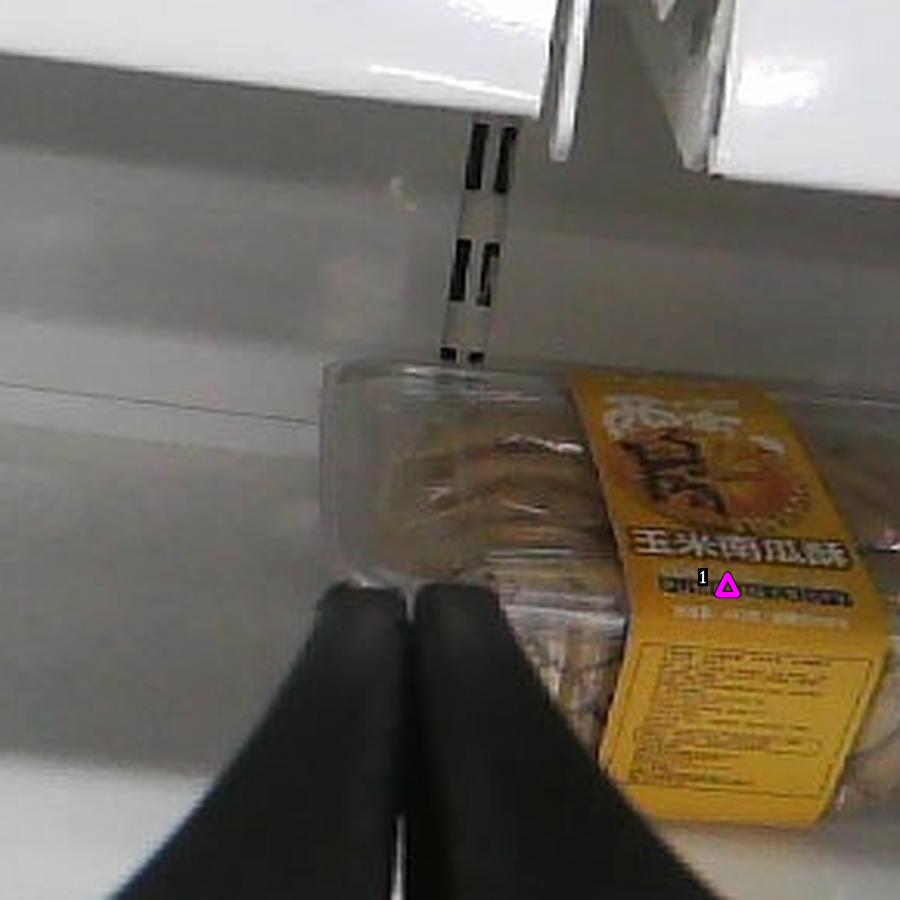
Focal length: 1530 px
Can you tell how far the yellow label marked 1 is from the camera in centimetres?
43.3 centimeters
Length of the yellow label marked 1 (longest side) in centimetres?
15.3 centimeters
